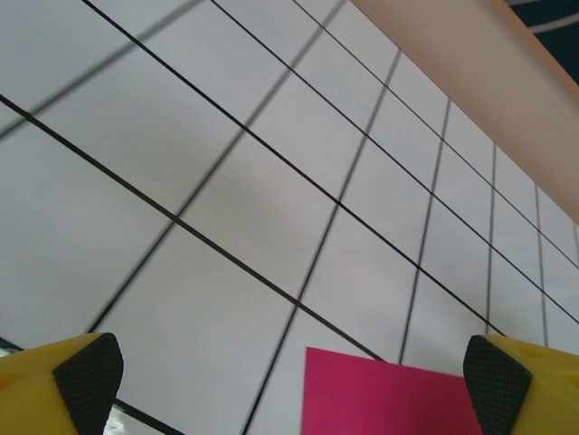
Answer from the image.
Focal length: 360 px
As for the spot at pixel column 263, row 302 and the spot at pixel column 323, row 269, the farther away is the spot at pixel column 323, row 269.
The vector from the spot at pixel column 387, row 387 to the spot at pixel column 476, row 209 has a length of ten inches.
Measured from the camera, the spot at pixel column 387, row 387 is ten inches away.
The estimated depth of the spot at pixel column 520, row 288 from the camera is sixteen inches.
